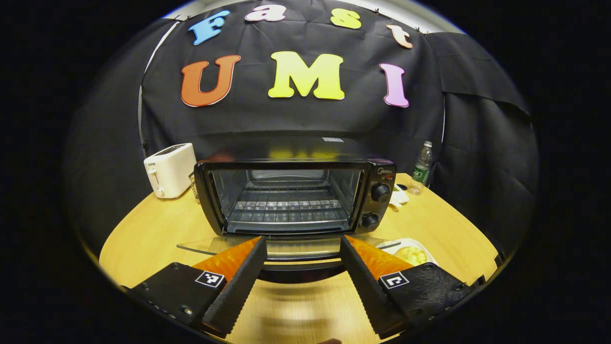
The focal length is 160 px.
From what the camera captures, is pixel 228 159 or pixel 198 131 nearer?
pixel 228 159

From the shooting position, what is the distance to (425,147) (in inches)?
16.10

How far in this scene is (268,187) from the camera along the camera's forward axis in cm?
41.4

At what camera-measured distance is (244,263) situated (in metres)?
0.09

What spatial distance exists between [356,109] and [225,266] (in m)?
0.75

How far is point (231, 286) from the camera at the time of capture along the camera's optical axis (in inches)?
2.33

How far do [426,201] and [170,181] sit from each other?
2.688 feet

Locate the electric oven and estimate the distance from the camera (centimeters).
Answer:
[294,197], 37.9 centimeters

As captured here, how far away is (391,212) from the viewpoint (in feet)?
1.23

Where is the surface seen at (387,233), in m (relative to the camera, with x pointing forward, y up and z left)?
(0.303, -0.157, -0.185)

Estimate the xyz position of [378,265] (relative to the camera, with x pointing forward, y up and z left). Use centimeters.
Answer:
(8.2, -7.1, -4.9)

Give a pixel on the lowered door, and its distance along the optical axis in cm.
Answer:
(289,246), 27.9 cm

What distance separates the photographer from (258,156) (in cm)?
23.1

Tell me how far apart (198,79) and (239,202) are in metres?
0.68

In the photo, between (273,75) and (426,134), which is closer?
(273,75)

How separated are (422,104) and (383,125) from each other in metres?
0.33

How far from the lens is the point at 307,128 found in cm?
66.1

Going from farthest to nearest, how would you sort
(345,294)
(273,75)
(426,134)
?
(426,134) > (273,75) > (345,294)

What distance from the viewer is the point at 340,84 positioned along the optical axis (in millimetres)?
604
